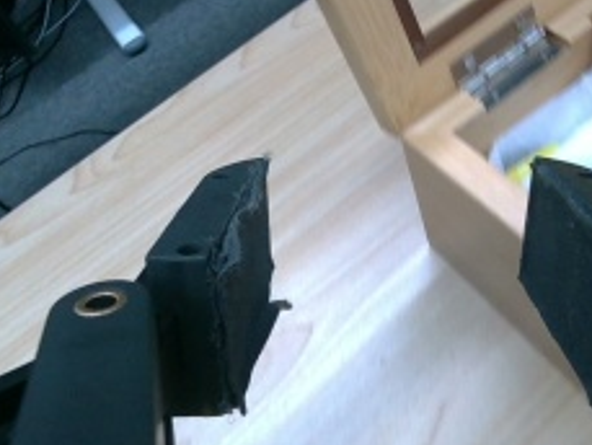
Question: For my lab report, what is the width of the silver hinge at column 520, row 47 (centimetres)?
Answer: 1.8 cm

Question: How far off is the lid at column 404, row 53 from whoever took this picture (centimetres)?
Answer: 17.7 cm

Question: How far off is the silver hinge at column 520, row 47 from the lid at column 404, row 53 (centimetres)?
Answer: 4.6 cm

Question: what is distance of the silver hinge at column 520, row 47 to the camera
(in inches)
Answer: 7.7 in

